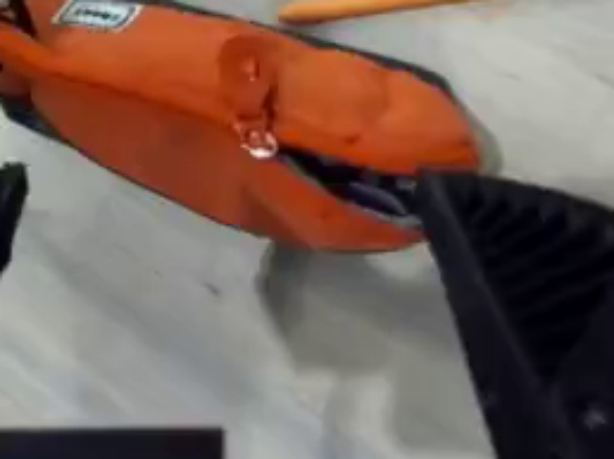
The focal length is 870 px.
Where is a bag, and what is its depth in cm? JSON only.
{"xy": [279, 129], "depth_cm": 30.5}
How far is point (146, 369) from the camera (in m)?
0.411
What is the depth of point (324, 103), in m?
0.313
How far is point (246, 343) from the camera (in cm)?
39.6
